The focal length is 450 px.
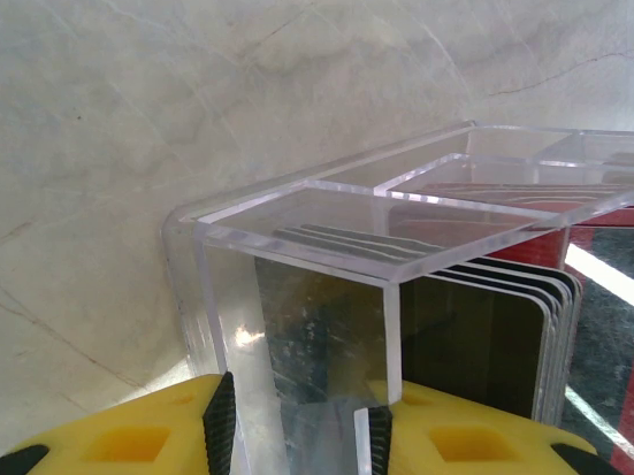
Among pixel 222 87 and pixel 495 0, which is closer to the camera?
pixel 222 87

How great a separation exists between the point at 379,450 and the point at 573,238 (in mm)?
53

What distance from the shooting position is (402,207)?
0.315 ft

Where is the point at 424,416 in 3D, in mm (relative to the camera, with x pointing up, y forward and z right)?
(-28, 72, 17)

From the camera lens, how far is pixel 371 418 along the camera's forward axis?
81mm

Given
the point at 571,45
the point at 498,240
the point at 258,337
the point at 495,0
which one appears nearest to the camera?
the point at 498,240

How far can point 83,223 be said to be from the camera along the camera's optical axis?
0.259 feet

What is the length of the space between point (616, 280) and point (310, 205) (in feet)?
0.20

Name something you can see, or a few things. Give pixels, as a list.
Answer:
- clear box (312,211)

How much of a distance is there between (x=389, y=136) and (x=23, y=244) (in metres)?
0.09

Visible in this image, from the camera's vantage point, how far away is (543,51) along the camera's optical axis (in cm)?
14.5

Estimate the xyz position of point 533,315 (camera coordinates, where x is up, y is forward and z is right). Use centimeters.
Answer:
(-1.2, 7.0, 3.3)

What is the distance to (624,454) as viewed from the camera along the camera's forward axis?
0.341 ft

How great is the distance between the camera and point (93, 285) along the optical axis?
0.274 feet

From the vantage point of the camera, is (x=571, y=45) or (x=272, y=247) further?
(x=571, y=45)

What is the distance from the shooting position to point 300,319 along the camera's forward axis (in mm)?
90

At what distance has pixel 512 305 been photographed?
7.1 centimetres

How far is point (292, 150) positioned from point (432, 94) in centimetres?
4.6
